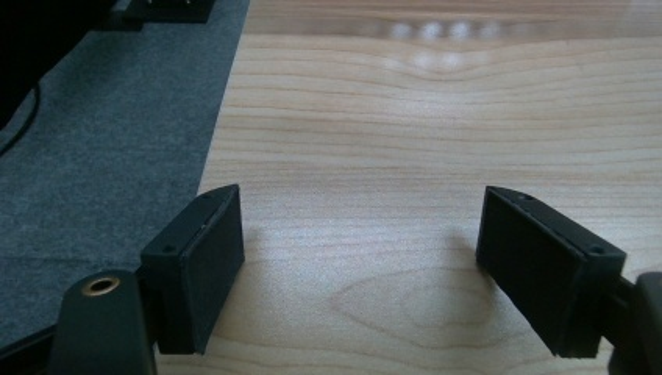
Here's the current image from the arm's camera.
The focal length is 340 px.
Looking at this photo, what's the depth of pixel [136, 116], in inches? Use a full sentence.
Pixel [136, 116] appears at a camera distance of 37.7 inches.
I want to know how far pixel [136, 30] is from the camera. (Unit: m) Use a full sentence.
The range from the camera to pixel [136, 30] is 1.148 meters.
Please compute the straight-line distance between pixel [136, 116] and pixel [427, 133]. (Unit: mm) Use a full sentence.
The distance from pixel [136, 116] to pixel [427, 133] is 1031 millimeters.
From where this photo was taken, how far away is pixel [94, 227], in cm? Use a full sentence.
Looking through the camera, pixel [94, 227] is about 79.4 centimeters away.
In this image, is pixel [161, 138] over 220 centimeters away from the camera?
no
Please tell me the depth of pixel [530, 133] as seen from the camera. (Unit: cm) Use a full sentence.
The z-distance from the camera to pixel [530, 133] is 12.9 centimeters.
